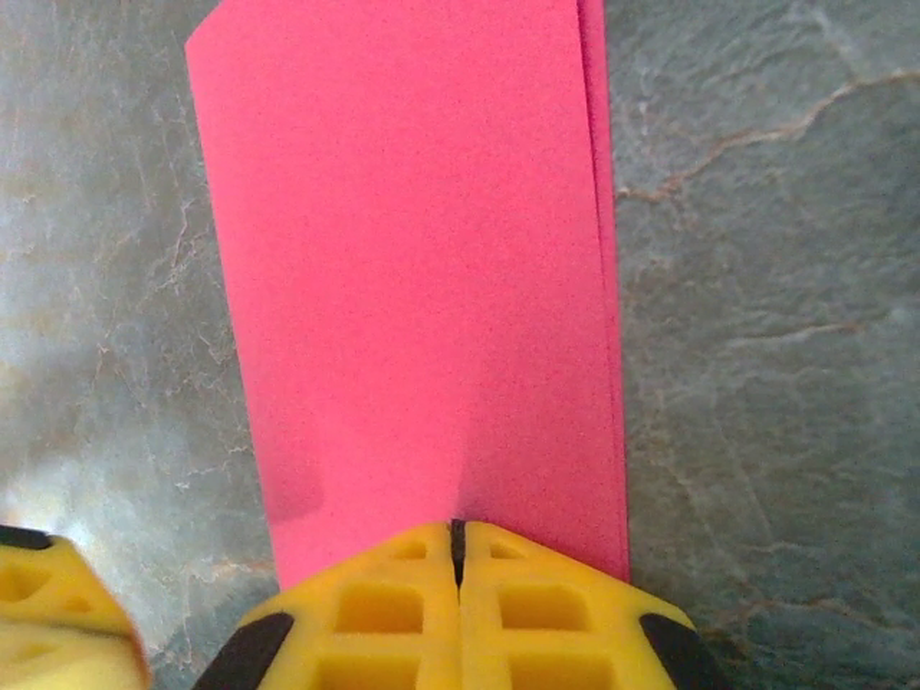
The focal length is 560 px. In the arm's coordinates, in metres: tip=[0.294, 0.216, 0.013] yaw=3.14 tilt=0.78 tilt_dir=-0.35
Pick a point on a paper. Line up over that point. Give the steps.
Paper: at (407, 151)
Where the gripper would land: (471, 549)
Error right in the image ≈ -0.012 m
Error up in the image ≈ 0.065 m
Image right, in the arm's axes = (cos(yaw), sin(yaw)) = (cos(3.14), sin(3.14)) = (-1.000, 0.002)
Image up, in the arm's axes = (-sin(yaw), cos(yaw)) = (-0.002, -1.000)
Move = error right × image right + error up × image up = -0.012 × (-1.000, 0.002) + 0.065 × (-0.002, -1.000) = (0.012, -0.065) m
Goal = tip + move = (0.294, 0.216) + (0.012, -0.065) = (0.306, 0.151) m
Distance to move = √(0.012² + (-0.065)²) = 0.066 m
Lined up to begin with (within 0.02 m)? 0.066 ≥ 0.02, so no
